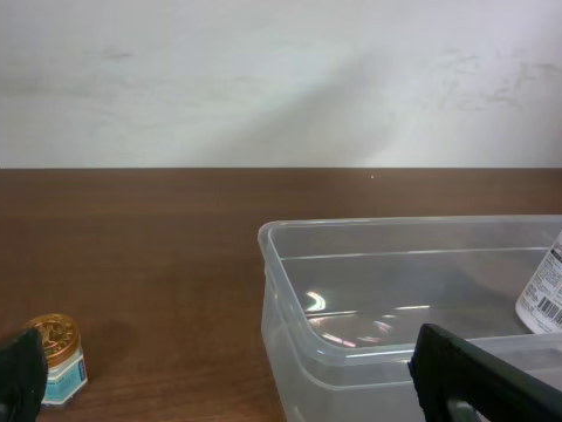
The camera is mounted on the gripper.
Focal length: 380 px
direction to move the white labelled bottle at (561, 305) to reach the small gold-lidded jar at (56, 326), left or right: left
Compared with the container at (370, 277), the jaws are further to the left in the image.
